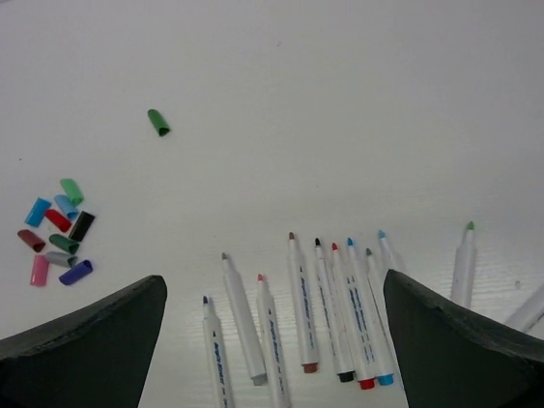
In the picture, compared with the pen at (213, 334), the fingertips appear higher.
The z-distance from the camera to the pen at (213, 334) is 31.4 centimeters.
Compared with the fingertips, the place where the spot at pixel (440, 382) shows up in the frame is lower.
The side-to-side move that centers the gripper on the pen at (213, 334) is 5.5 centimeters to the left.
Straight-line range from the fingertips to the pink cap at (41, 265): 33.1 centimeters.
